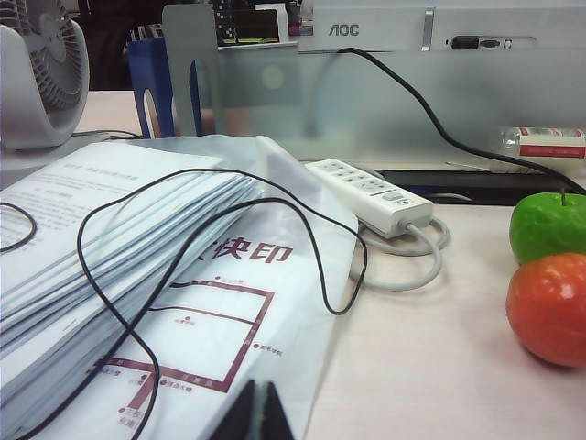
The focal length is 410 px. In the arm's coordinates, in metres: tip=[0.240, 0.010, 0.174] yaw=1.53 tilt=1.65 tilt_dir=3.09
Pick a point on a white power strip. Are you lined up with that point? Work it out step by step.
White power strip: pixel (385, 206)
Spot straight below the gripper: below the image
Error right in the image ≈ 0.089 m
Error up in the image ≈ 0.331 m
Image right, in the arm's axes = (cos(yaw), sin(yaw)) = (cos(1.53), sin(1.53)) = (0.041, 0.999)
Image up, in the arm's axes = (-sin(yaw), cos(yaw)) = (-0.999, 0.041)
Move = error right · image right + error up · image up = 0.089 · (0.041, 0.999) + 0.331 · (-0.999, 0.041) = (-0.327, 0.102) m
New position = tip + move = (0.240, 0.010) + (-0.327, 0.102) = (-0.087, 0.112) m
Distance to move = √((-0.327)² + 0.102²) = 0.343 m
Lined up (within 0.02 m)? 0.343 ≥ 0.02, so no
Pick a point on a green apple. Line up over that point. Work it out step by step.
Green apple: pixel (548, 220)
Spot straight below the gripper: below the image
Error right in the image ≈ 0.214 m
Error up in the image ≈ 0.258 m
Image right, in the arm's axes = (cos(yaw), sin(yaw)) = (cos(1.53), sin(1.53)) = (0.041, 0.999)
Image up, in the arm's axes = (-sin(yaw), cos(yaw)) = (-0.999, 0.041)
Move = error right · image right + error up · image up = 0.214 · (0.041, 0.999) + 0.258 · (-0.999, 0.041) = (-0.249, 0.224) m
New position = tip + move = (0.240, 0.010) + (-0.249, 0.224) = (-0.009, 0.234) m
Distance to move = √((-0.249)² + 0.224²) = 0.335 m
Lined up before moving (within 0.02 m)? 0.335 ≥ 0.02, so no
